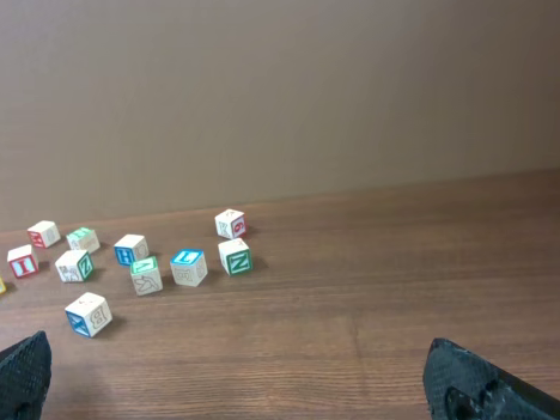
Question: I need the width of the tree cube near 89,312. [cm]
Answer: 4.2

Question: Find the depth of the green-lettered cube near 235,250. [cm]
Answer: 45.1

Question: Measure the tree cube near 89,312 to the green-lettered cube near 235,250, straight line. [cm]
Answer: 16.9

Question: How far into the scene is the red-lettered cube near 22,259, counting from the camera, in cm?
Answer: 51.7

